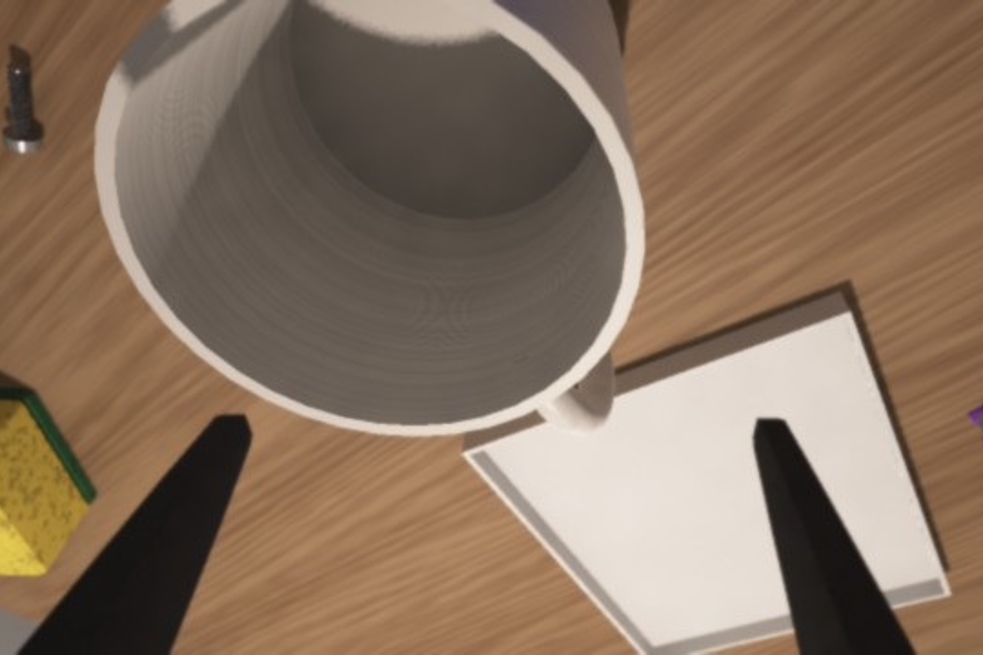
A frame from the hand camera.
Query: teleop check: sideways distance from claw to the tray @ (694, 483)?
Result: Right 2.5 in
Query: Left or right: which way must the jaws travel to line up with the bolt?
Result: Left
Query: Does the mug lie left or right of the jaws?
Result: Left
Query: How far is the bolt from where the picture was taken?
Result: Approximately 7.8 in
